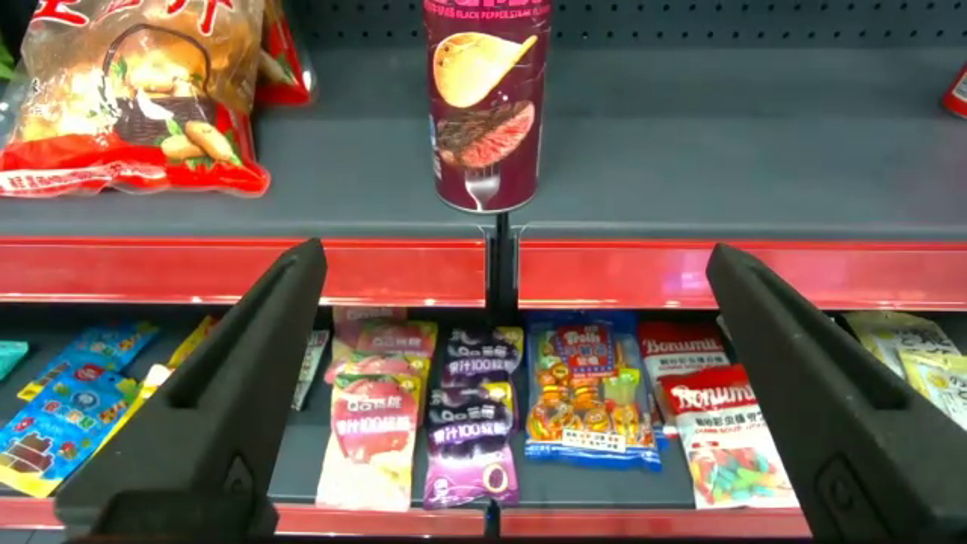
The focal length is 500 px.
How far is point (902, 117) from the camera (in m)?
0.391
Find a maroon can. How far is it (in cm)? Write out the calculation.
Position in the image: (484, 106)
Endpoints: (429, 107), (541, 107)
Apparent size = 541 − 429 = 112 px
Actual size ≈ 6.0 cm
Depth = focal length × actual size / apparent size = 500 × 6.0 / 112 = 26.8 cm
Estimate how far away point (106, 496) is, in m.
0.063
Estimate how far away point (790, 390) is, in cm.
9.0
